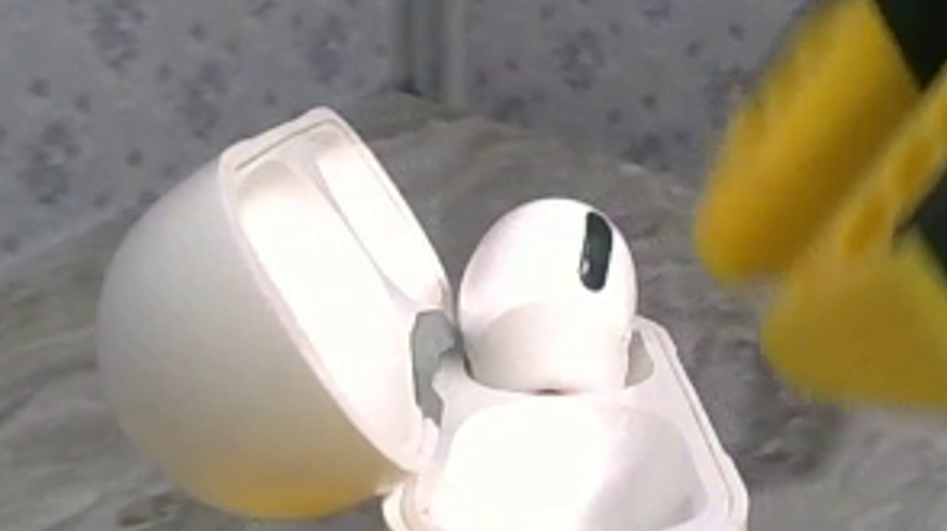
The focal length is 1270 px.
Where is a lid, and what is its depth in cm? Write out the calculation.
Pixel: (265, 294)
Edge pixels: (185, 182), (372, 493)
Size in the image = √((372 − 185)² + (493 − 182)²) = 363 px
Actual size ≈ 2.0 cm
Depth = focal length × actual size / size in the image = 1270 × 2.0 / 363 = 7.0 cm
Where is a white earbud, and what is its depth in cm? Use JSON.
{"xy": [545, 294], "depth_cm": 8.3}
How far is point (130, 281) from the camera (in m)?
0.068
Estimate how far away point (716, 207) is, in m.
0.259
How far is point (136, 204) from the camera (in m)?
0.776
